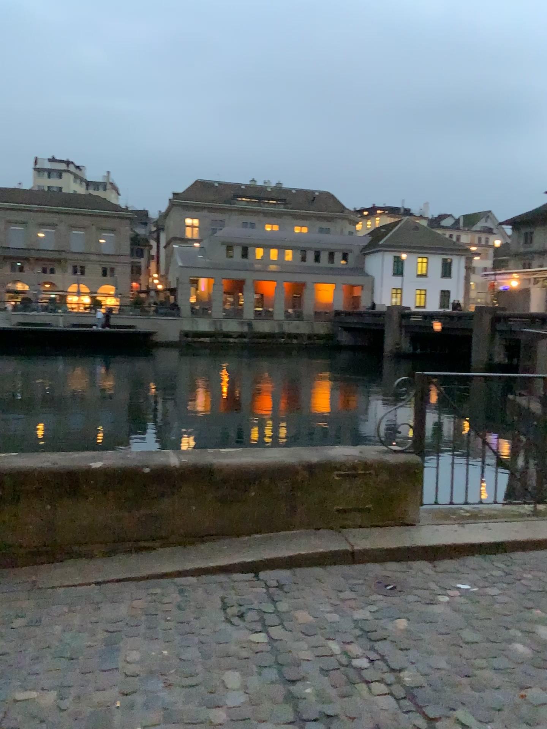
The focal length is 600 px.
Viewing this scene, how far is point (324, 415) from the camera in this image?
423 cm

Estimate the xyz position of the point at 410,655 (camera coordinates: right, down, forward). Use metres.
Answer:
(0.59, 1.28, 2.58)

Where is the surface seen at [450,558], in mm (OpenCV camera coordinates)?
(1101, 1250, 3734)

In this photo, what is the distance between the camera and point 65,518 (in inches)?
144

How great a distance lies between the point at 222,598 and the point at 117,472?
1055 millimetres

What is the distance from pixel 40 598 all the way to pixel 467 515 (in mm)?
2811

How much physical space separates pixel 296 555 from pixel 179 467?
0.91m

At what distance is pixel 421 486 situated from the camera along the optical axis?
14.0ft

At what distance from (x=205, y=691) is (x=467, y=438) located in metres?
2.72

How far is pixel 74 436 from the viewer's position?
12.7 feet

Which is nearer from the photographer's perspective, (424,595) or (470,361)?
(424,595)

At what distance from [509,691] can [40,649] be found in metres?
1.94

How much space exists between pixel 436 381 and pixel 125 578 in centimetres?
246

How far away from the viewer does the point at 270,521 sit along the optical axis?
392 cm

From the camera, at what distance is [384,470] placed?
415 cm

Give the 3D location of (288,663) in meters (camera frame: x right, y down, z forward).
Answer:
(0.06, 1.28, 2.51)

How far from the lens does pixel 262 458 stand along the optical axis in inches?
158

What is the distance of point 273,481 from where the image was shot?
155 inches

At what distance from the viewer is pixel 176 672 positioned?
7.97 feet
